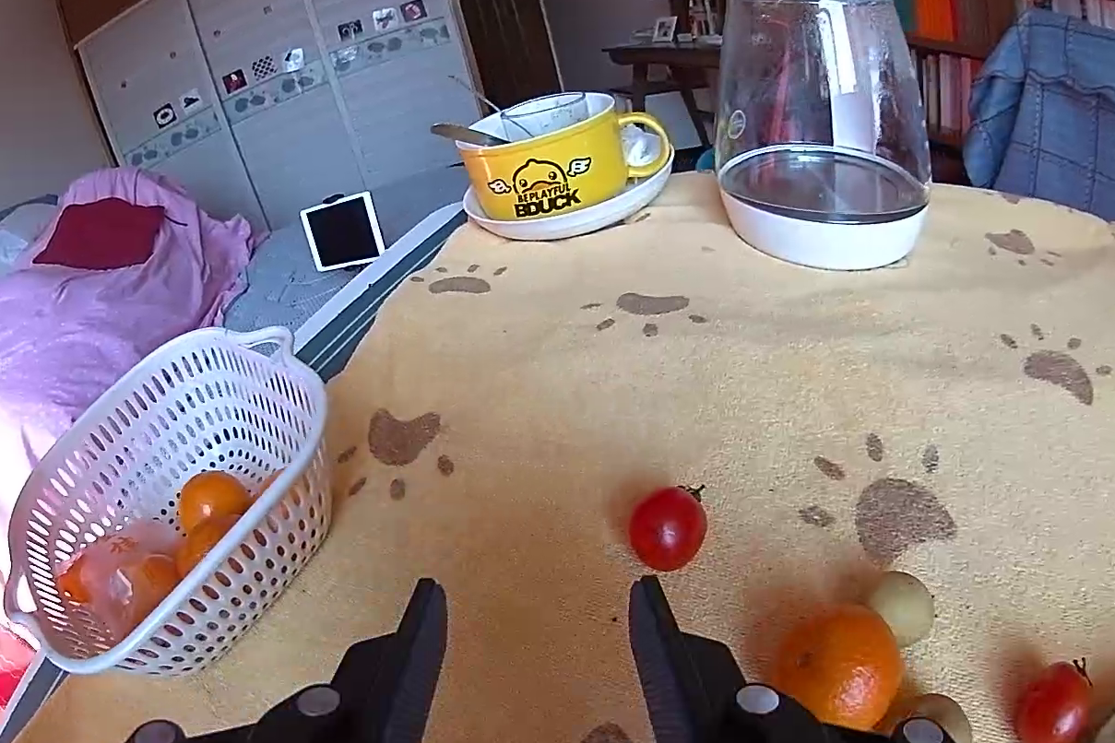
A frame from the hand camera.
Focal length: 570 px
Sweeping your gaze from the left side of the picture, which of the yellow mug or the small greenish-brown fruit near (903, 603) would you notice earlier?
the yellow mug

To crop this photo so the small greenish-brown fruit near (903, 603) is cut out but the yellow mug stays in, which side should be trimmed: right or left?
right

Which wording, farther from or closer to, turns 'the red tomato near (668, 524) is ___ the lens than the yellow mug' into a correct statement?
closer to

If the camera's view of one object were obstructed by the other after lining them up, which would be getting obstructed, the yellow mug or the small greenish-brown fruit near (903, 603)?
the yellow mug

